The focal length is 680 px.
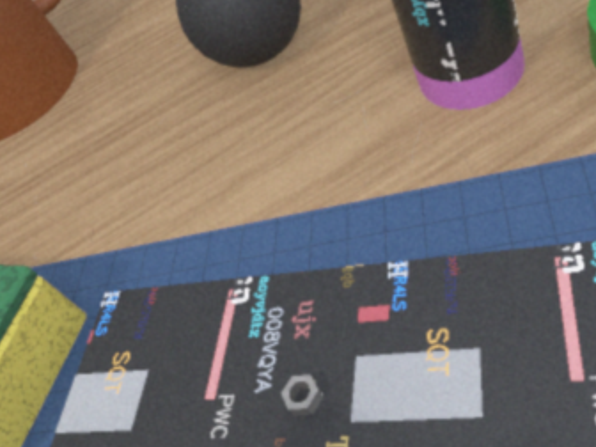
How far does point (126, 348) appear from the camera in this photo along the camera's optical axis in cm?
23.6

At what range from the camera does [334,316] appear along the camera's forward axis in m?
0.212

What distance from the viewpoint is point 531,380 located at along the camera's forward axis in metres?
0.177

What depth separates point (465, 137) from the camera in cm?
25.0

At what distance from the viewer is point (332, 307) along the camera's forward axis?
0.701 feet

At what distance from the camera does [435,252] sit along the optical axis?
22.4cm

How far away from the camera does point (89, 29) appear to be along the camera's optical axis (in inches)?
16.10

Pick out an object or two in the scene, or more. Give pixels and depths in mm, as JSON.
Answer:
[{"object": "nut", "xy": [293, 391], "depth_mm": 199}, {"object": "ball", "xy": [238, 4], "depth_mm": 282}]

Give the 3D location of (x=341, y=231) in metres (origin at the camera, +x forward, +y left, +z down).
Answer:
(0.245, -0.016, 0.003)

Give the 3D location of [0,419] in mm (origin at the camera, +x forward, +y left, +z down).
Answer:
(232, 95, 63)

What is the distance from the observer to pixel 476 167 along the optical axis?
239 mm
